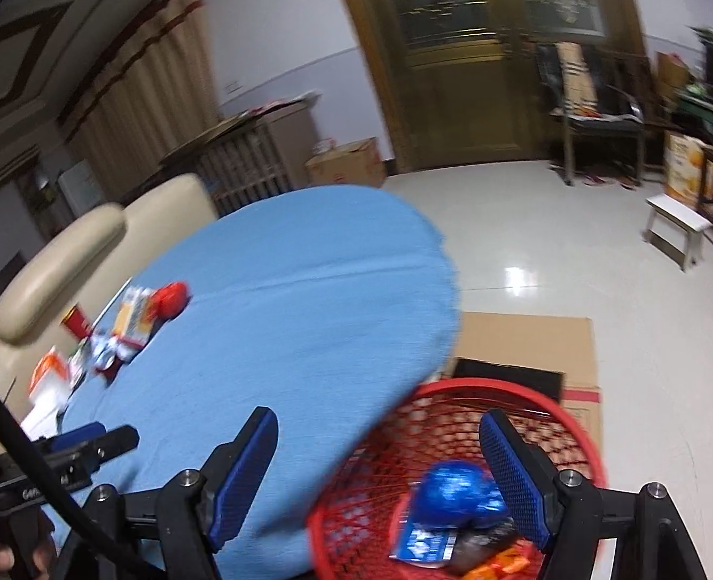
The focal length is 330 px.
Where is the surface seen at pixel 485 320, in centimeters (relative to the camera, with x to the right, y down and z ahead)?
(20.5, 4.6, 49.4)

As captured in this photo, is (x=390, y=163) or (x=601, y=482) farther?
(x=390, y=163)

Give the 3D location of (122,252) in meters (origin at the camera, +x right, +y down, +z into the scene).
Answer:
(-0.699, -0.131, 0.795)

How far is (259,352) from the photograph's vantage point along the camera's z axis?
0.335 m

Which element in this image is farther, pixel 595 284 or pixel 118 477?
pixel 595 284

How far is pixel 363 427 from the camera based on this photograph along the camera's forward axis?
0.233m

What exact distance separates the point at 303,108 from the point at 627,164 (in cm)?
253.5

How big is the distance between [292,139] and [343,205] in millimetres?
1875

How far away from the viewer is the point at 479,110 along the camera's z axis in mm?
2122

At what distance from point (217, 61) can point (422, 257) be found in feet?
10.130

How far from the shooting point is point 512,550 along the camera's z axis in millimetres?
215

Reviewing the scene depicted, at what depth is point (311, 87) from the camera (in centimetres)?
229.8

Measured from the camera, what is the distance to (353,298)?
1.168 feet

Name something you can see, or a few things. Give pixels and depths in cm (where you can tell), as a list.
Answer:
- red mesh basket [370,575]
- crumpled blue plastic bag [455,495]: 23.0 cm
- stool [680,219]

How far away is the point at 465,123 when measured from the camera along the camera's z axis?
7.318ft

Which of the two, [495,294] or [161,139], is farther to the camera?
[161,139]

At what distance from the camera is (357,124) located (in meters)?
2.439

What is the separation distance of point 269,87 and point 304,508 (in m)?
2.956
